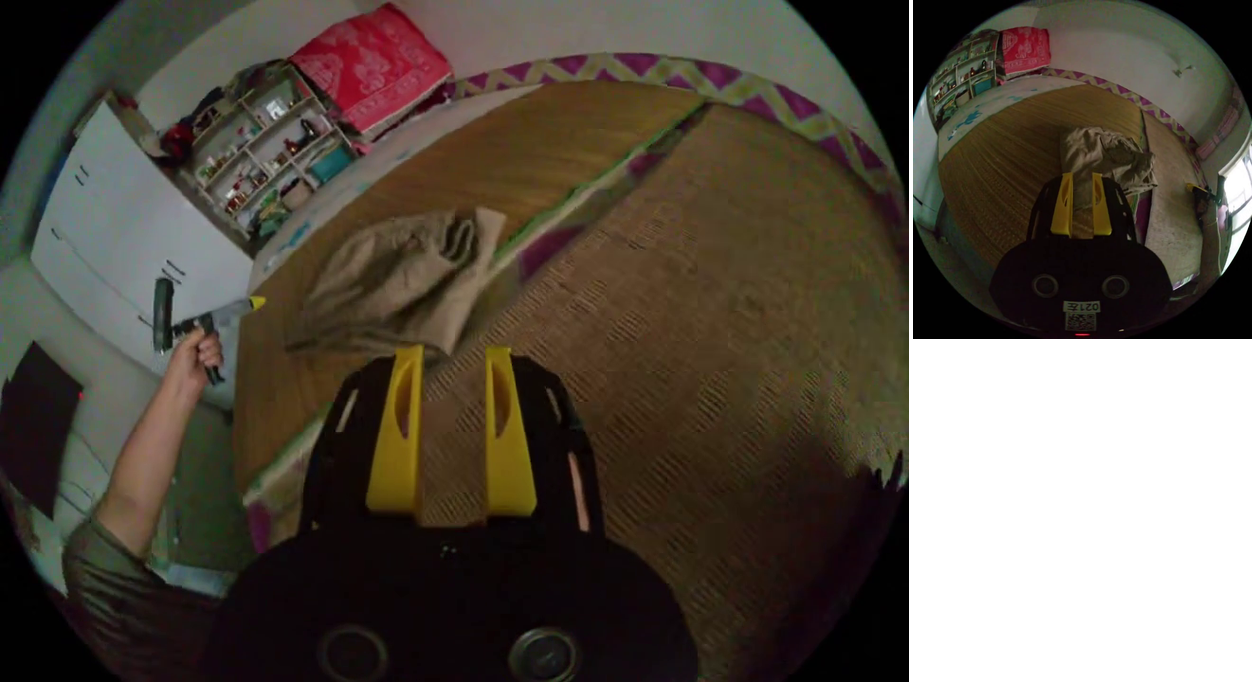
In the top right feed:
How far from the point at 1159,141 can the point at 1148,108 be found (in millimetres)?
954

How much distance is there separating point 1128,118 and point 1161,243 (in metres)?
0.92

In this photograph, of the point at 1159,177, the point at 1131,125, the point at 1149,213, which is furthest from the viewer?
the point at 1131,125

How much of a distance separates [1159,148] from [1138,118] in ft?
1.40

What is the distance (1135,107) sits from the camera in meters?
1.09

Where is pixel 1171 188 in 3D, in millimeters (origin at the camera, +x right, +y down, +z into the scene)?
(515, 94, 459)

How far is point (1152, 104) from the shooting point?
1149 mm

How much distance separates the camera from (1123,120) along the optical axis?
0.70m

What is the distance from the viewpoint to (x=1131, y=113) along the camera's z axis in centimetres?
86.0

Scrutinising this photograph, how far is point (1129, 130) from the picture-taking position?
64.2 centimetres

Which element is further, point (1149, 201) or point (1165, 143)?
point (1165, 143)

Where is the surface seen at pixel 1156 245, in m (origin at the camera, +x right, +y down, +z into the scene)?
(0.283, 0.290, 0.264)

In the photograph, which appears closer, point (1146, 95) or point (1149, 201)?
point (1149, 201)

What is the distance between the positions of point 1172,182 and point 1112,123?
0.57 m

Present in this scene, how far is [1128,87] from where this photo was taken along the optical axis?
1122 millimetres

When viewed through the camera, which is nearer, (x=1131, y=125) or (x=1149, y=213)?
(x=1149, y=213)

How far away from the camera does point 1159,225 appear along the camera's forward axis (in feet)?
1.03

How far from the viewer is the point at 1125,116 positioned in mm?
773

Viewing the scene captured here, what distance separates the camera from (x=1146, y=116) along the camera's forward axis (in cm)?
105.6

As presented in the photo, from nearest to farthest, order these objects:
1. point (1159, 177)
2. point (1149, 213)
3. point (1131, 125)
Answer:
1. point (1149, 213)
2. point (1159, 177)
3. point (1131, 125)

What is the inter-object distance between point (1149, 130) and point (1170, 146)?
0.29m

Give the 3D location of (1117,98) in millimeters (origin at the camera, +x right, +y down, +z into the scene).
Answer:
(433, -991, 1070)

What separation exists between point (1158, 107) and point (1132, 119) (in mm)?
1015
